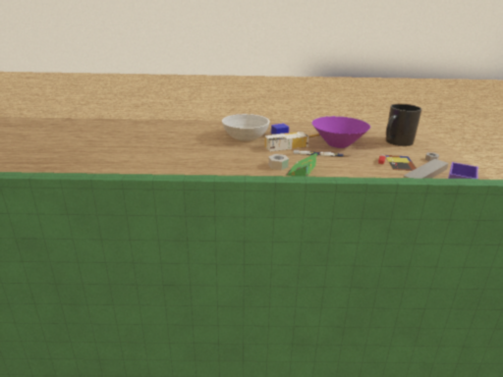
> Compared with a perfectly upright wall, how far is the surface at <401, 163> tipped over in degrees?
90
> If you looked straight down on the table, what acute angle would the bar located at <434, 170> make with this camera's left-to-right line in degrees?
42
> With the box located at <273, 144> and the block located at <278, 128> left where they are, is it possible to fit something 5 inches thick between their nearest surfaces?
nope
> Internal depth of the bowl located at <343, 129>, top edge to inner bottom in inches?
2
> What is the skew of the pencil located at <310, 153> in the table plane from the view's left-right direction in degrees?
7
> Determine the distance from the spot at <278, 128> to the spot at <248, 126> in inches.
3
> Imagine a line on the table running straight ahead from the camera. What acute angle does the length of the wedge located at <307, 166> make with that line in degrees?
23
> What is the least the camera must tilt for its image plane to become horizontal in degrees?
63
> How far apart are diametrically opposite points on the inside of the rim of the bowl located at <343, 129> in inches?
6
